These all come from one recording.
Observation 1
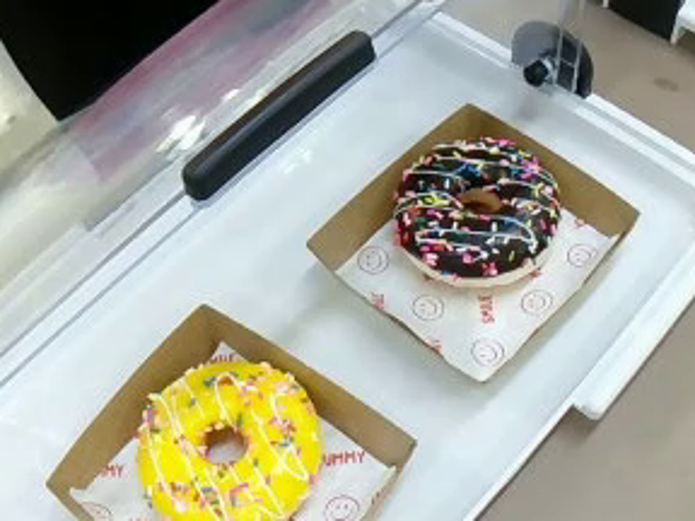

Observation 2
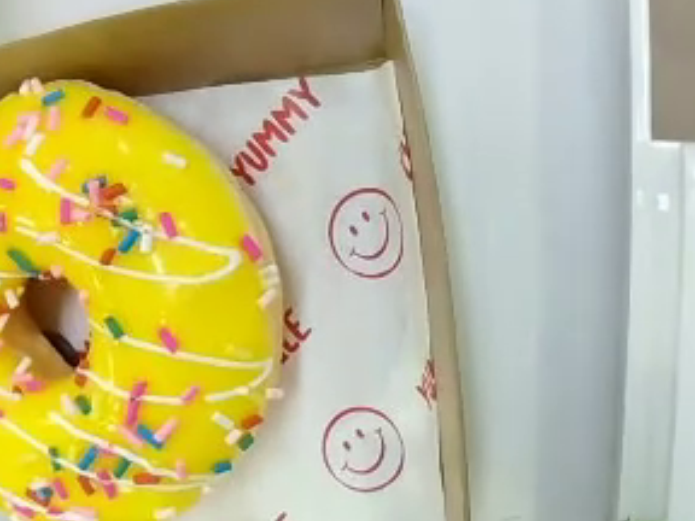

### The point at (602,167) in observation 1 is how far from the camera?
51.9 cm

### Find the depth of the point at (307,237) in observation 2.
17.6 cm

